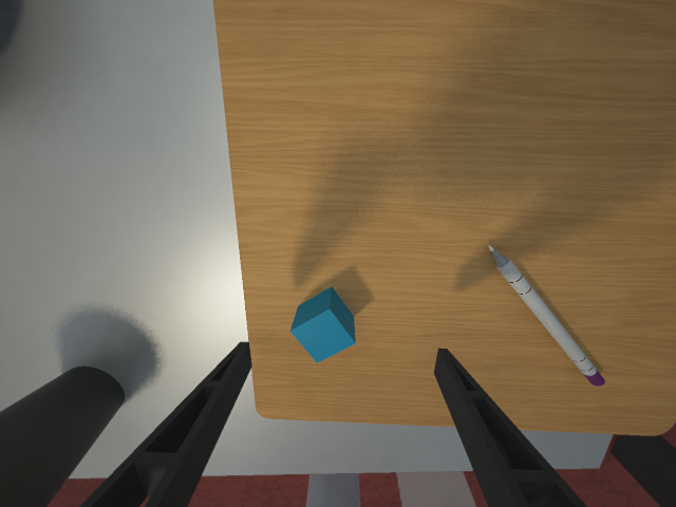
The distance from the camera to the cup is 6.2 in.
In the wrist camera frame, the gripper points at the cup by going down.
Measured against the claw, the block lies left.
With respect to the gripper tips, the lateral displacement of the cup is 7.0 in to the left.
